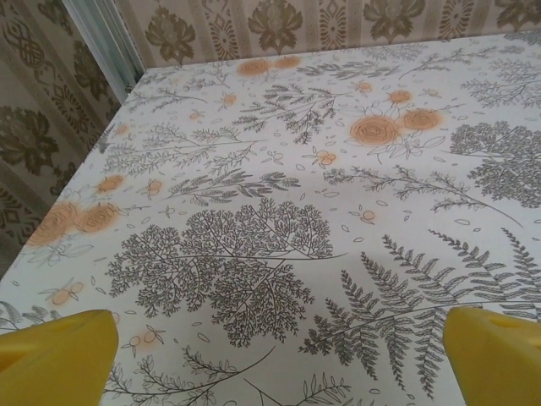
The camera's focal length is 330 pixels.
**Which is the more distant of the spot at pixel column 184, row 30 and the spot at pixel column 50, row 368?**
spot at pixel column 184, row 30

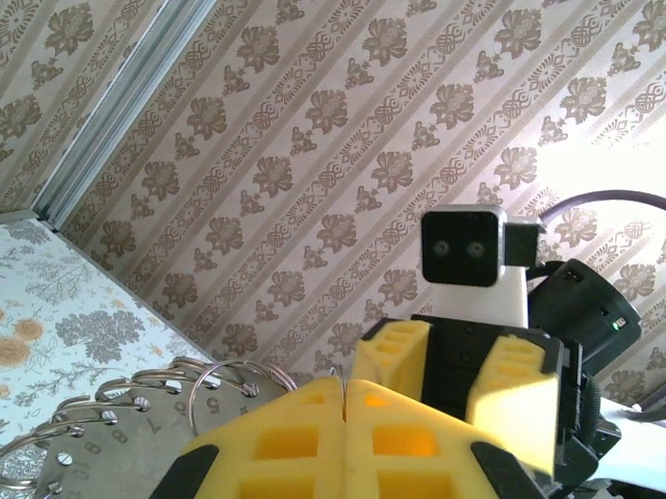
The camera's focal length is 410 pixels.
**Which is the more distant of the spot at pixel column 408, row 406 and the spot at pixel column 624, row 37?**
spot at pixel column 624, row 37

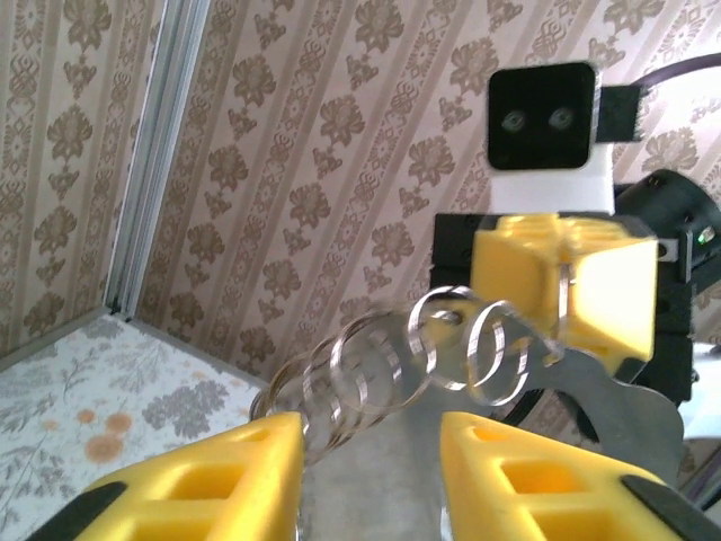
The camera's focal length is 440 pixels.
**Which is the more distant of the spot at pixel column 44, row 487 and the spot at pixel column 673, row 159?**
spot at pixel column 673, row 159

